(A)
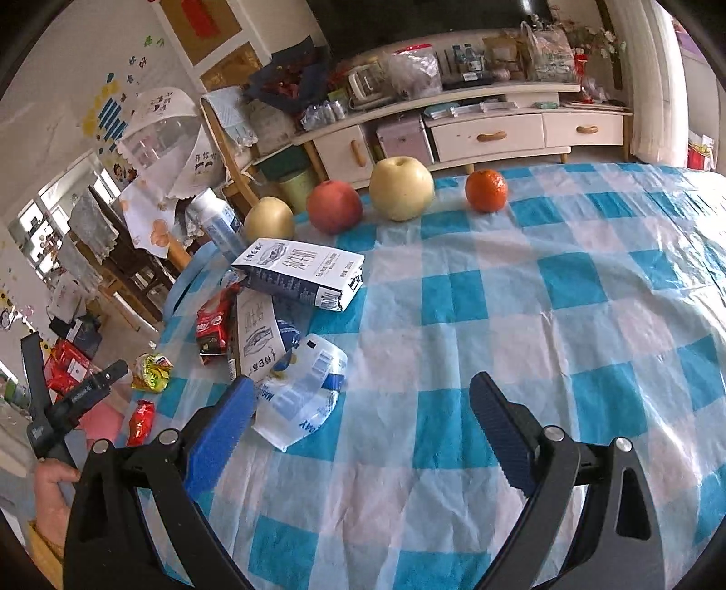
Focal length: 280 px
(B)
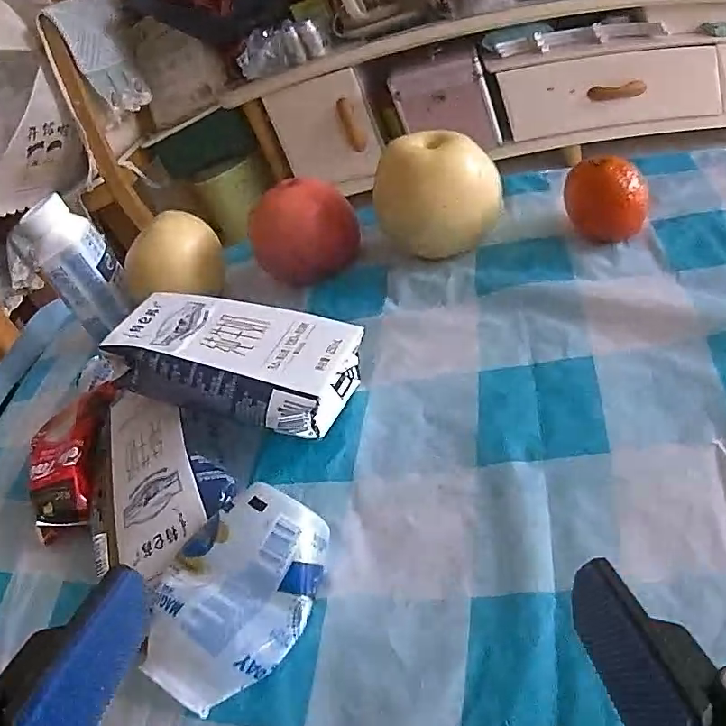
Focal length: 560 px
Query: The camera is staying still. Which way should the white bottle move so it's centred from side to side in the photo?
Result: right
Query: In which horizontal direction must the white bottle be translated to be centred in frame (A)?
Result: right
